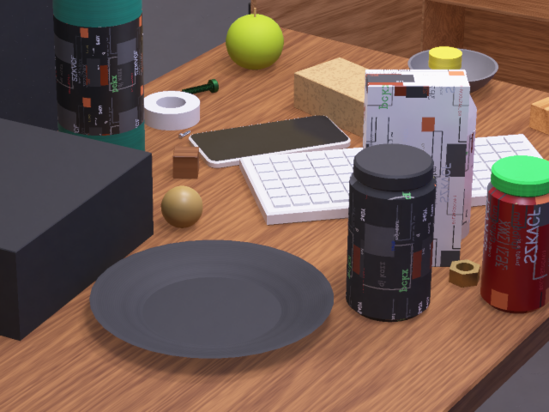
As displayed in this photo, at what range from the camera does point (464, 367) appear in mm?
1602

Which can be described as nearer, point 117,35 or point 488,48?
point 117,35

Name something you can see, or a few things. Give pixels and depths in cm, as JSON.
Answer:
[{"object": "cube", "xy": [185, 162], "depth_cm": 191.5}, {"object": "nut", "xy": [464, 273], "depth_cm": 172.2}]

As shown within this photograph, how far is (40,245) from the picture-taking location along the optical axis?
1630 mm

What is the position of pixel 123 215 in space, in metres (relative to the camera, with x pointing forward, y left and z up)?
(1.752, 0.137, -0.009)

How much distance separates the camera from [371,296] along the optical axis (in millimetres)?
1656

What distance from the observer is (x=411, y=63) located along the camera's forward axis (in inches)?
84.03

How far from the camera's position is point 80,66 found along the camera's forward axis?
1.89 metres

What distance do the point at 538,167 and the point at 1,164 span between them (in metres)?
0.48

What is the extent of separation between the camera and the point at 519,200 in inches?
64.30

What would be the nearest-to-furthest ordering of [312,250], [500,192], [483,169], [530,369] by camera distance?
[500,192] → [312,250] → [483,169] → [530,369]

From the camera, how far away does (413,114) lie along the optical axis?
1.69 metres

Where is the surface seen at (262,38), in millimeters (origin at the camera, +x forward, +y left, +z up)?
(2146, 13, 187)

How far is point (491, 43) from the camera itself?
3619 mm

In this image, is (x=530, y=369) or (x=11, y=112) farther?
(x=530, y=369)

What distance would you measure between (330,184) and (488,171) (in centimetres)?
16.1

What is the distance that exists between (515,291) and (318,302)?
0.17 m

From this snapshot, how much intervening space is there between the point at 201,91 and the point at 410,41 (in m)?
1.37
